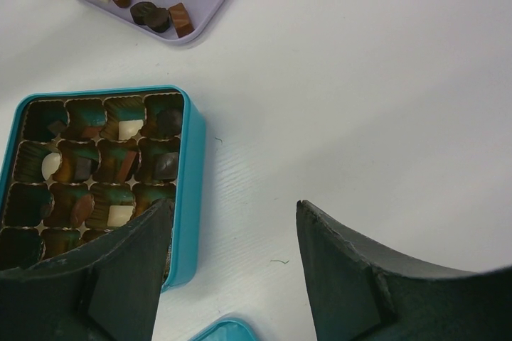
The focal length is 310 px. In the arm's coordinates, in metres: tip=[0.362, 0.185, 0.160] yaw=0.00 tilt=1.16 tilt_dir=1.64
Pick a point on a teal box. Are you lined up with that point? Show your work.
Teal box: pixel (30, 234)
Spot straight below the gripper: (257, 231)
Gap right in the image ≈ -0.211 m
Gap up in the image ≈ -0.006 m
Image right, in the arm's axes = (cos(yaw), sin(yaw)) = (cos(0.00), sin(0.00)) = (1.000, 0.000)
Image up, in the arm's axes = (-sin(yaw), cos(yaw)) = (0.000, 1.000)
Move = gap right × image right + gap up × image up = -0.211 × (1.000, 0.000) + (-0.006) × (0.000, 1.000) = (-0.211, -0.006) m
Target = tip + move = (0.362, 0.185) + (-0.211, -0.006) = (0.151, 0.179) m
Length of the move = √((-0.211)² + (-0.006)²) = 0.211 m
Lined up (within 0.02 m)? 0.211 ≥ 0.02, so no
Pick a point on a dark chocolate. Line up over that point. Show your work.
Dark chocolate: pixel (167, 160)
Spot straight below the gripper: (257, 231)
Gap right in the image ≈ -0.080 m
Gap up in the image ≈ 0.063 m
Image right, in the arm's axes = (cos(yaw), sin(yaw)) = (cos(0.00), sin(0.00)) = (1.000, 0.000)
Image up, in the arm's axes = (-sin(yaw), cos(yaw)) = (0.000, 1.000)
Move = gap right × image right + gap up × image up = -0.080 × (1.000, 0.000) + 0.063 × (0.000, 1.000) = (-0.080, 0.063) m
Target = tip + move = (0.362, 0.185) + (-0.080, 0.063) = (0.282, 0.248) m
Length of the move = √((-0.080)² + 0.063²) = 0.102 m
Already lined up (within 0.02 m)? 0.102 ≥ 0.02, so no
